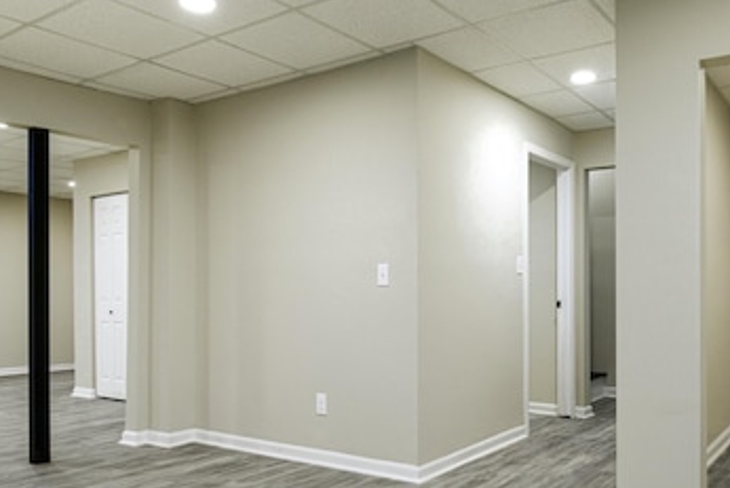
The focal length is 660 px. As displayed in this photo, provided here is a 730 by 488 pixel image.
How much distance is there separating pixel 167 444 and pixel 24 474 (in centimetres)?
88

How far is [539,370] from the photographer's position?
562 centimetres

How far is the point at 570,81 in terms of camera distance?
4228 mm

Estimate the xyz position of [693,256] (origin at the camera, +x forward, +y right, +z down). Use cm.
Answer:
(269, 143, 5)

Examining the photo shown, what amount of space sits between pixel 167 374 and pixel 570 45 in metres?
3.49

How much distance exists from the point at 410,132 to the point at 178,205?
202cm

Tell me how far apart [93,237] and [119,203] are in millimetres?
529

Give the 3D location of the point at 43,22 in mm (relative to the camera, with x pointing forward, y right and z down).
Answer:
(3710, -1585, -1099)

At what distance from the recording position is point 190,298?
5005 mm

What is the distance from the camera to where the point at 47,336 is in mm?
4705

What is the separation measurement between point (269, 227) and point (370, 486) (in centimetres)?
187

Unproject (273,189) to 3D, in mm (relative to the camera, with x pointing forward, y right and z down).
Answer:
(4573, -583, -353)

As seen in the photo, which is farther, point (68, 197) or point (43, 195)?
point (68, 197)

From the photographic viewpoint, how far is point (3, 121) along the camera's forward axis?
4451 millimetres

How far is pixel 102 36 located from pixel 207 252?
5.37 ft

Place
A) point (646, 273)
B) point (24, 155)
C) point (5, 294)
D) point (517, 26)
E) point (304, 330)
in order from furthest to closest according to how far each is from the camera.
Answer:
point (5, 294) → point (24, 155) → point (304, 330) → point (517, 26) → point (646, 273)

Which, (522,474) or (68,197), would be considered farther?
(68,197)

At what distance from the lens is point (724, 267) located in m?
4.22

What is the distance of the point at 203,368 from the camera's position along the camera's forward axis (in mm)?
4960

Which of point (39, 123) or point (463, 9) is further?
point (39, 123)

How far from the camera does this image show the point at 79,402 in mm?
6953

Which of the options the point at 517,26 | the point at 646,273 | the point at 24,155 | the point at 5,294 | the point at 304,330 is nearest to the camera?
the point at 646,273

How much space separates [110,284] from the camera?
7.20 metres
